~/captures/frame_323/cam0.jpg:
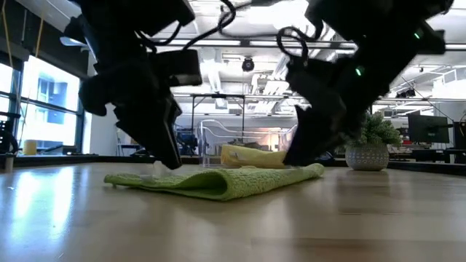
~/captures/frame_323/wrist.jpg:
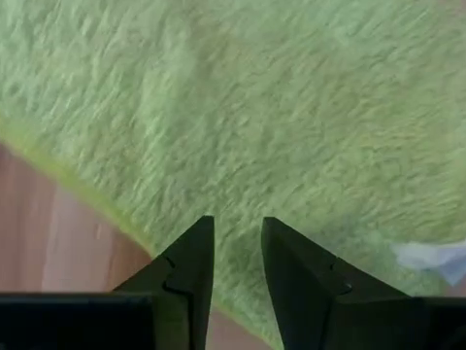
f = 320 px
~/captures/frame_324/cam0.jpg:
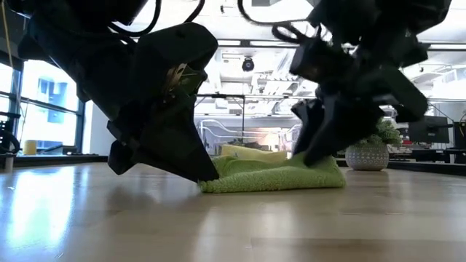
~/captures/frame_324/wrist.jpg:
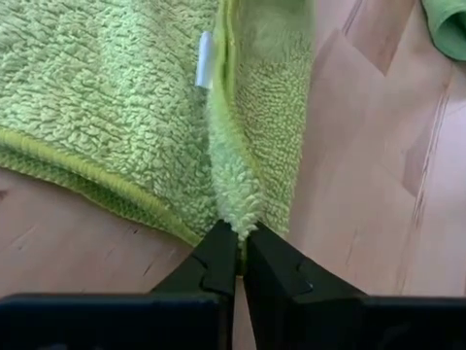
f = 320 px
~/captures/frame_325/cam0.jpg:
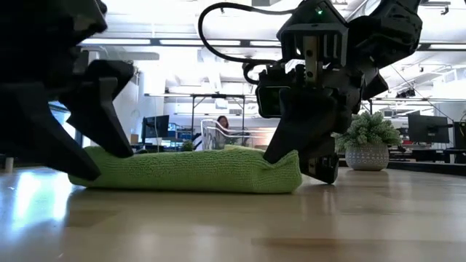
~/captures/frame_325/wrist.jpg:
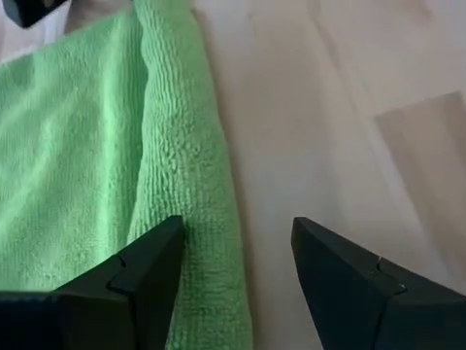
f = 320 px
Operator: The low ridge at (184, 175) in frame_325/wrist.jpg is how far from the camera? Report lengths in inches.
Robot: 4.7 inches
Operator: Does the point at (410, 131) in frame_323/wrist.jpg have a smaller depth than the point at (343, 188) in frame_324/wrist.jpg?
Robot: Yes
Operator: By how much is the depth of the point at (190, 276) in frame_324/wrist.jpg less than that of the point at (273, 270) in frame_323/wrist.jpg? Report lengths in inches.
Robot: 1.2 inches
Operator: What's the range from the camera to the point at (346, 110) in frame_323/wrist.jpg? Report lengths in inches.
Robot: 5.1 inches
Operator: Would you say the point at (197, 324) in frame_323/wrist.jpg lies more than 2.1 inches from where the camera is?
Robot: Yes
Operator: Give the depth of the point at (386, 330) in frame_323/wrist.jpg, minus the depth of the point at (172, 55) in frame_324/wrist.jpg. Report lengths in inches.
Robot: -3.0 inches
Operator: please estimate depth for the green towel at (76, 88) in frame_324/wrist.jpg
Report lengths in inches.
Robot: 4.2 inches
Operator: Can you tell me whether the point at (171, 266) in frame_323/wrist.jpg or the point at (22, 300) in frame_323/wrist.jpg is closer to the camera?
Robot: The point at (22, 300) in frame_323/wrist.jpg
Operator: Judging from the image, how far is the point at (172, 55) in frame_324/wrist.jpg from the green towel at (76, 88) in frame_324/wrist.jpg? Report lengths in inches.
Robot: 1.5 inches
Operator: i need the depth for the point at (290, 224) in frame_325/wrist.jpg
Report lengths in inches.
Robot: 5.1 inches
